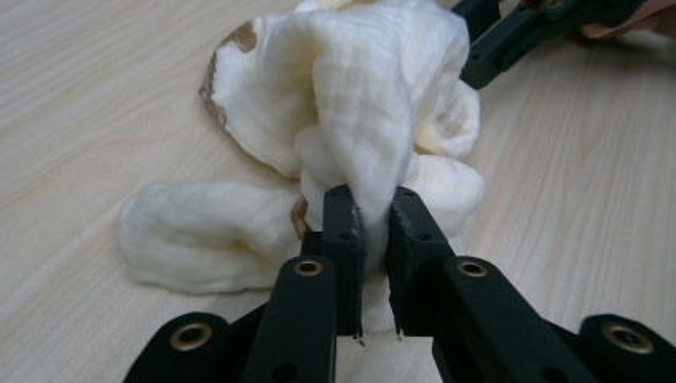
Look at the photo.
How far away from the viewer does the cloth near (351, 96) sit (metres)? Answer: 0.091 m
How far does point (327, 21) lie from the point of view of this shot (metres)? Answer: 0.091 m
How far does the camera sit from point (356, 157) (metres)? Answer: 0.092 m
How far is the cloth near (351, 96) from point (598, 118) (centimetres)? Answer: 18.3 cm
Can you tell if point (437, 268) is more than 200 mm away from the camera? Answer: no
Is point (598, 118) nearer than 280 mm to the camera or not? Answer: yes
